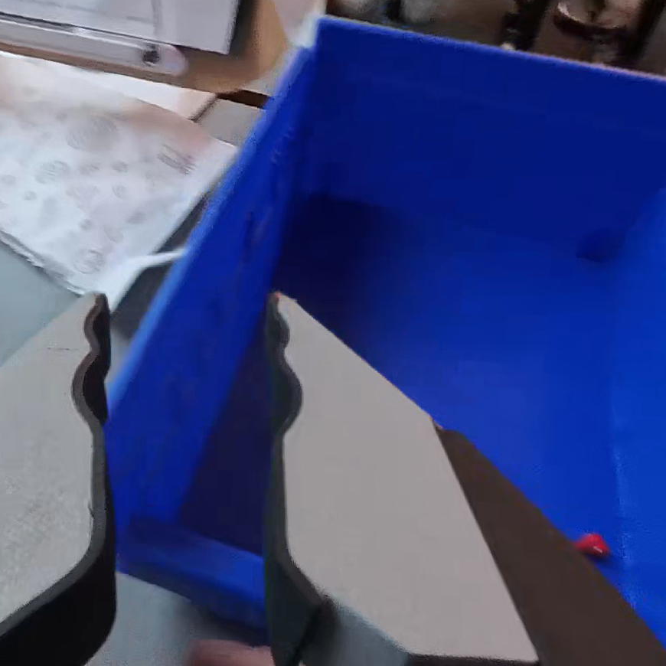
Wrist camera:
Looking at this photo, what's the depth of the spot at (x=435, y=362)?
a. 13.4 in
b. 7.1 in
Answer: a.
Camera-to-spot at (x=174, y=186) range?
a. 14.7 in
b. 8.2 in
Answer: a.
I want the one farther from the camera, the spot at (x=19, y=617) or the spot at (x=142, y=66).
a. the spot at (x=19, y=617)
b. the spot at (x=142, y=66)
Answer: b.
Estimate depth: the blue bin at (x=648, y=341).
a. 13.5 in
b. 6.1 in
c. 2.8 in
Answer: a.
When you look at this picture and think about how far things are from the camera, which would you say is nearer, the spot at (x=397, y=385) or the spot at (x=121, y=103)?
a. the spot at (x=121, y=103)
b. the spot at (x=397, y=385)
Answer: b.
